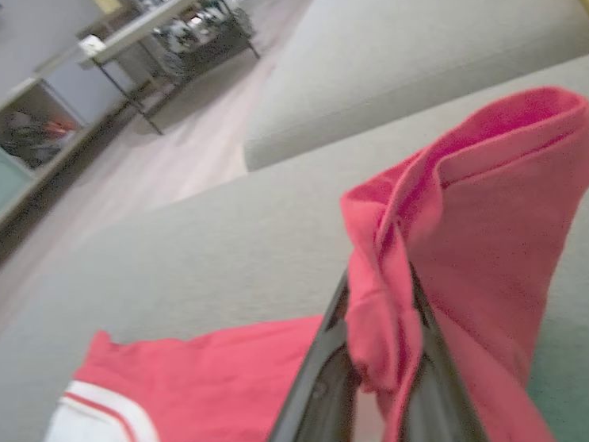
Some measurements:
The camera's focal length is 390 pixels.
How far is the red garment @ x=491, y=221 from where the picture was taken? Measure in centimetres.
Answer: 11.1 centimetres
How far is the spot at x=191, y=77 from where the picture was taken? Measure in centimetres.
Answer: 257.5 centimetres
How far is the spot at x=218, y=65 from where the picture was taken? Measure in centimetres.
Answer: 261.9 centimetres
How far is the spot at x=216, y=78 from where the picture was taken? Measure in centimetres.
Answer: 257.2 centimetres
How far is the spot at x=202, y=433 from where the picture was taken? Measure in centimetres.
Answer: 20.8 centimetres
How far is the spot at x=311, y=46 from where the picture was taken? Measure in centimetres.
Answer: 74.3 centimetres
